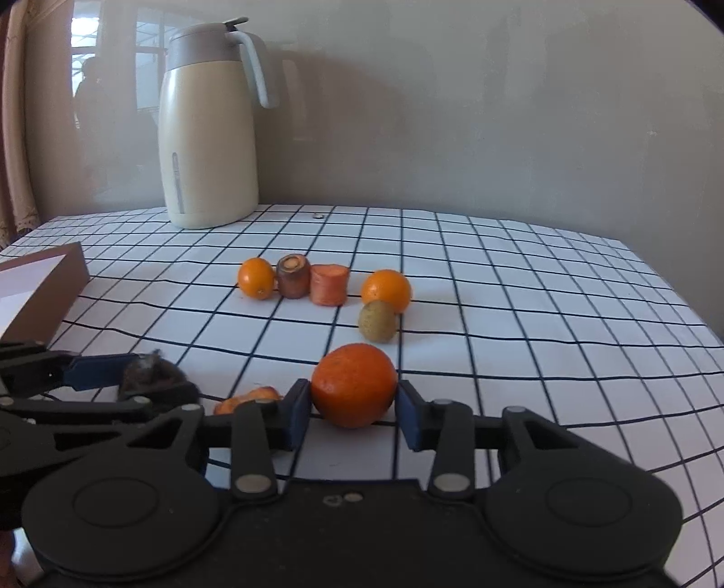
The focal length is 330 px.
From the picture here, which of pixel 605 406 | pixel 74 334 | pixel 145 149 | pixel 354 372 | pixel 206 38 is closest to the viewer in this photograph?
pixel 354 372

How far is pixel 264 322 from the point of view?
24.2 cm

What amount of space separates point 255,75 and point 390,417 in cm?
38.1

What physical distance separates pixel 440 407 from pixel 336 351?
0.204 feet

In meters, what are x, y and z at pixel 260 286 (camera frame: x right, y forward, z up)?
(-0.073, 0.253, 0.016)

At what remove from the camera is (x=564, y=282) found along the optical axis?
306 millimetres

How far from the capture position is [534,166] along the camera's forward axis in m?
0.419

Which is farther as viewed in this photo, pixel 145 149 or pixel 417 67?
pixel 145 149

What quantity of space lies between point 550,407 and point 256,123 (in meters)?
0.505

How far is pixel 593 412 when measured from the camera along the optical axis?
167 millimetres

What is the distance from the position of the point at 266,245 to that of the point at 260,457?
315mm

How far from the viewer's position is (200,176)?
1.175 ft

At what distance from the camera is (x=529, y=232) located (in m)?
0.423

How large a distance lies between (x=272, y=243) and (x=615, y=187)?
1.742 feet

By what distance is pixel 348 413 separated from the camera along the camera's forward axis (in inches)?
5.24

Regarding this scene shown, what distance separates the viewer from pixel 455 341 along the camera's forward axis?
0.750 ft

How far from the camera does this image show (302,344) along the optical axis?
0.733 feet

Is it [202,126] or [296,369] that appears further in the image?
[202,126]

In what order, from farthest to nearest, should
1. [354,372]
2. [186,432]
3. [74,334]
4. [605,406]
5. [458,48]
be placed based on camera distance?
[458,48] > [74,334] > [605,406] > [354,372] > [186,432]

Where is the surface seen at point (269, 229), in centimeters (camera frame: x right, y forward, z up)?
(-10.4, 39.5, 9.5)

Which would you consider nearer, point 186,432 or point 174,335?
point 186,432

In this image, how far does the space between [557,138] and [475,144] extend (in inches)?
5.24

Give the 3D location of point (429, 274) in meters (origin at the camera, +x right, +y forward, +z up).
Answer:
(0.068, 0.308, 0.031)
